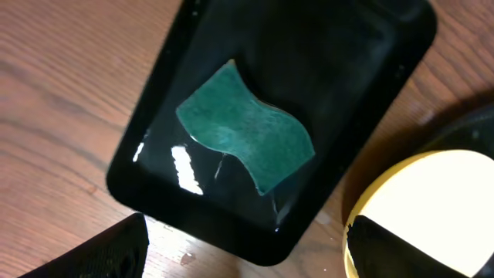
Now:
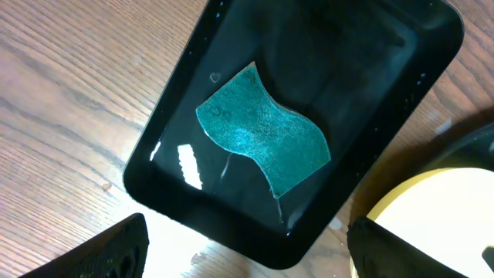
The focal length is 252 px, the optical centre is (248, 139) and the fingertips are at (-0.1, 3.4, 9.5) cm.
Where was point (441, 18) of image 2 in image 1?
[415, 10]
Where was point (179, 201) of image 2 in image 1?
[169, 203]
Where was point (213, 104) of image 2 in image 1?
[193, 103]
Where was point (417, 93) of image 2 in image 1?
[397, 83]
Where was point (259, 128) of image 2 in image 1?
[241, 125]
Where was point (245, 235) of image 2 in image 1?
[234, 234]
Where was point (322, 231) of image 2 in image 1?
[309, 225]
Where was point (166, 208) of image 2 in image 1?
[154, 210]
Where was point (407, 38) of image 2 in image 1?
[385, 31]
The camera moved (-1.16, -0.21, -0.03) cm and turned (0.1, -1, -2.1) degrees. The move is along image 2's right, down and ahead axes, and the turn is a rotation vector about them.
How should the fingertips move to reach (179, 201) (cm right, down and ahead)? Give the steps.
In image 1: (169, 203)
Lens distortion: small
Without the rotation = (169, 203) rotated by (-0.1, 1, 2.1) degrees = (171, 200)
Disparity in x = 171 - 179 = -8 px, too small to triangulate
Depth by eye ≈ 25.1 cm
Right of the camera = (x - centre x) * depth / focal length = (179 - 248) * 25.1 / 252 = -6.9 cm
Down from the camera = (y - centre y) * depth / focal length = (201 - 139) * 25.1 / 252 = 6.2 cm
Offset = (right, down, depth) - fingertips = (-6.9, 6.2, 25.1) - (-0.1, 3.4, 9.5) = (-6.8, 2.8, 15.6) cm
Between the fingers? no
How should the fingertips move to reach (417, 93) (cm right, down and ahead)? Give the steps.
In image 1: (397, 83)
Lens distortion: small
Without the rotation = (397, 83) rotated by (-0.1, 1, 2.1) degrees = (405, 89)
Disparity in x = 405 - 417 = -12 px
Pixels from centre = 405 - 248 = 157 px
Depth = (focal length * move right - pixels from centre * move ahead) / disparity = (252 * (-1.16) - 157 * (-0.03)) / (-12) = (-292.32 - (-4.71)) / (-12) = -287.61 / (-12) = 24.0 cm
Right of the camera ≈ 16.4 cm
Down from the camera ≈ -4.5 cm
Offset = (right, down, depth) - fingertips = (16.4, -4.5, 24.0) - (-0.1, 3.4, 9.5) = (16.5, -7.9, 14.5) cm
Between the fingers? no
